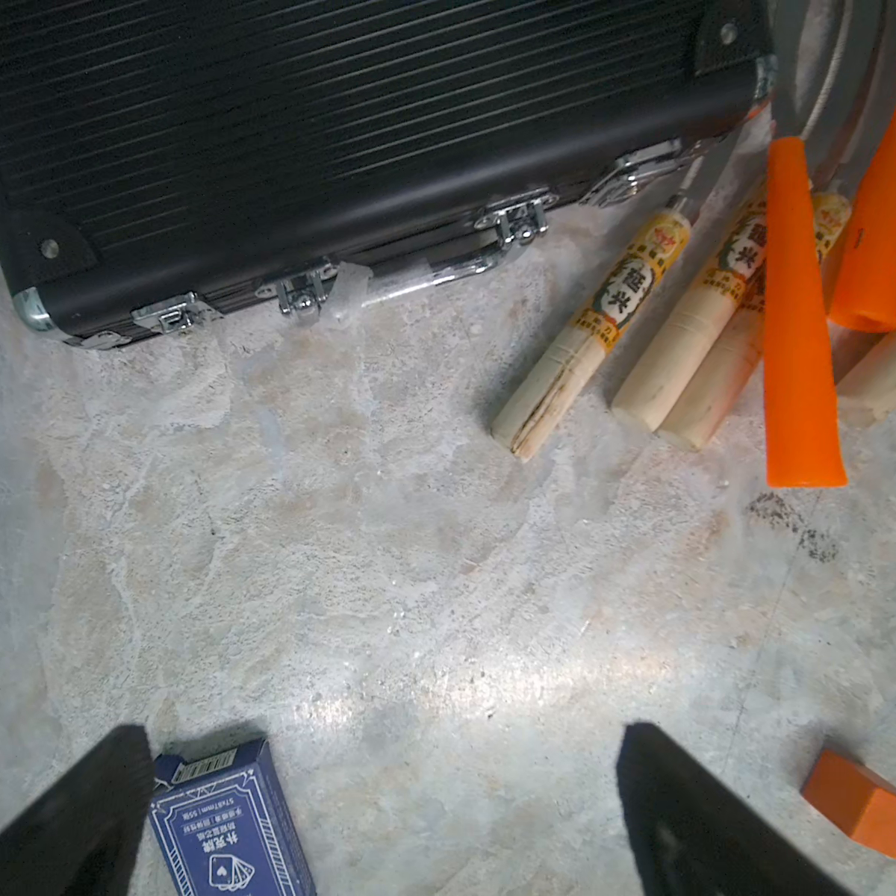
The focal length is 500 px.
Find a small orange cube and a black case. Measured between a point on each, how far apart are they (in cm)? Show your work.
Small orange cube: pixel (862, 804), depth ~ 25.2 cm
Black case: pixel (200, 151), depth ~ 18.0 cm
Difference in the image plane ~ 40.6 cm
Depth difference = 25.2 - 18.0 = 7.2 cm
Distance = sqrt(difference in the image plane**2 + depth difference**2) = sqrt(40.6**2 + 7.2**2) = 41.2 cm
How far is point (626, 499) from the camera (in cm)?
26.2
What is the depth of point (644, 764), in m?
0.086
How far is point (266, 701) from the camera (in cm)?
26.5
